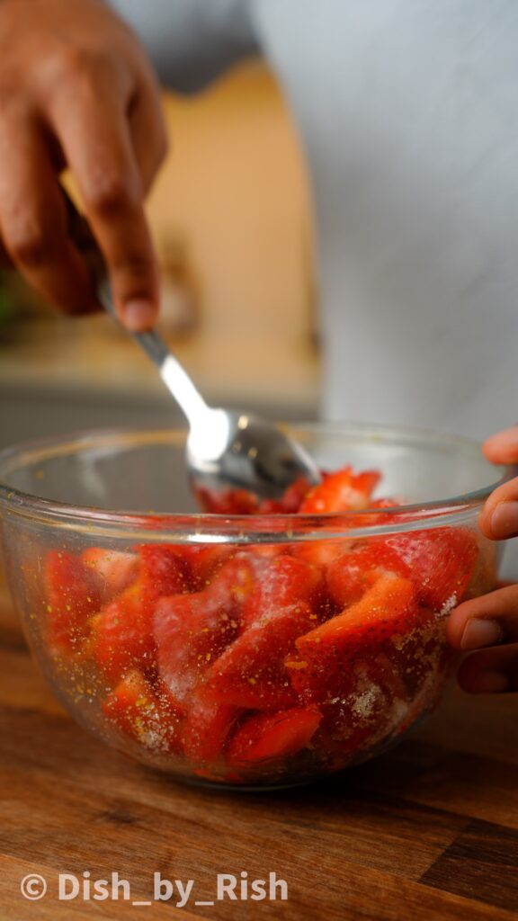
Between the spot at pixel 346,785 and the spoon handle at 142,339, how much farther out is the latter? 3.8 inches
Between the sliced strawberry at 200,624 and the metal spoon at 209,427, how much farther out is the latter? 5.3 inches
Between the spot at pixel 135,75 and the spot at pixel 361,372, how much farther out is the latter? 6.8 inches
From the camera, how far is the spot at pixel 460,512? 17.9 inches
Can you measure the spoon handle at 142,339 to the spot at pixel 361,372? 7.6 inches
